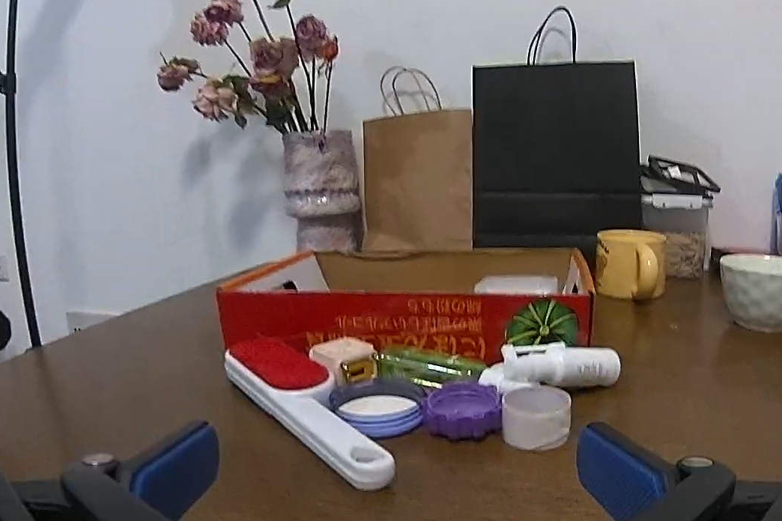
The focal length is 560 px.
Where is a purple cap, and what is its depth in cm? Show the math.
Position in the image: (462, 410)
Edge pixels: (422, 410), (501, 410)
Size in the image = 501 − 422 = 79 px
True size ≈ 5.0 cm
Distance from the camera = focal length × true size / size in the image = 560 × 5.0 / 79 = 35.4 cm
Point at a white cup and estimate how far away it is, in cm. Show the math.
Position in the image: (538, 418)
Edge pixels: (502, 418), (571, 418)
Size in the image = 571 − 502 = 69 px
True size ≈ 4.3 cm
Distance from the camera = focal length × true size / size in the image = 560 × 4.3 / 69 = 34.9 cm
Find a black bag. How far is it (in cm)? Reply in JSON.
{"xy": [556, 151], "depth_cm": 77.2}
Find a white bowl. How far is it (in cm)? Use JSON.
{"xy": [765, 290], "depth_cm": 47.3}
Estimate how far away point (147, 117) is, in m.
1.149
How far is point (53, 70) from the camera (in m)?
1.238
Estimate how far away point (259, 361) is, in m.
0.417
